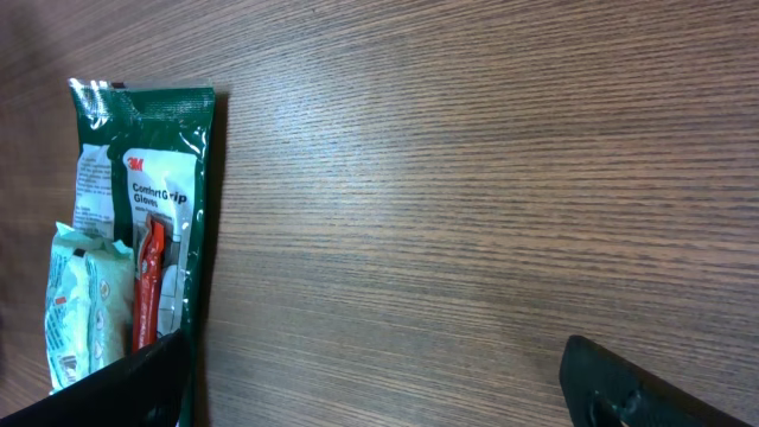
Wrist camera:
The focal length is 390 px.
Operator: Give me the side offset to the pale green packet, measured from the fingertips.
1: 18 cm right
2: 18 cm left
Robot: 2
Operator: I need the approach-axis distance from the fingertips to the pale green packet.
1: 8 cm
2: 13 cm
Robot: 2
